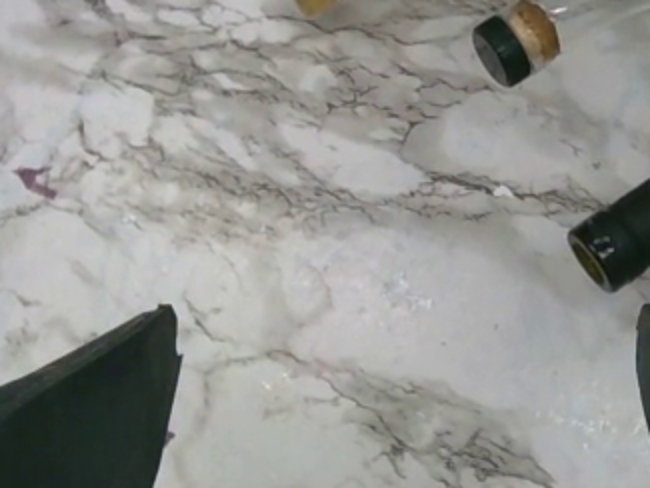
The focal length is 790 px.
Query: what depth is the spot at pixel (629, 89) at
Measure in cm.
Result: About 35.2 centimetres.
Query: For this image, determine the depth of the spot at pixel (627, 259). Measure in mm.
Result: About 278 millimetres.
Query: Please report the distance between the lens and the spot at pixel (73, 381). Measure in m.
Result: About 0.115 metres.
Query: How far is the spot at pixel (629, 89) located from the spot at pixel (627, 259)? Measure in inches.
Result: About 4.4 inches.
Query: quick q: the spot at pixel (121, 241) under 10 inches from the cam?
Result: No.
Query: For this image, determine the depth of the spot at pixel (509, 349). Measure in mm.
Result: About 335 millimetres.
